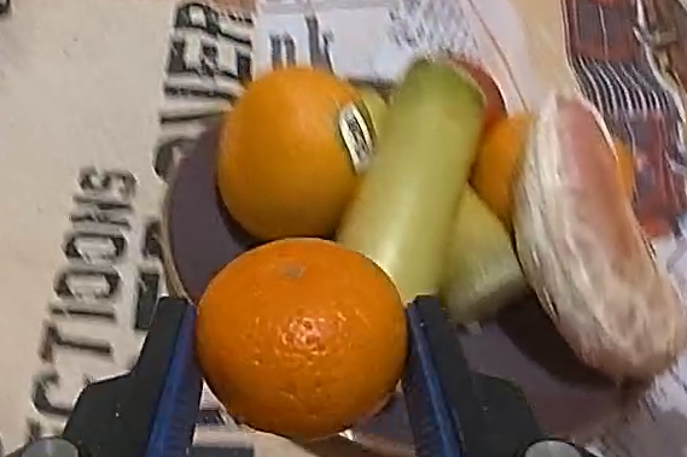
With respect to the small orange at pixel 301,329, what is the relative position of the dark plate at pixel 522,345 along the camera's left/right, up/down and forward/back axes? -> right: 0.078 metres, down: 0.048 metres, forward: 0.145 metres
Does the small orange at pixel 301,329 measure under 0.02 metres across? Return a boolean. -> false
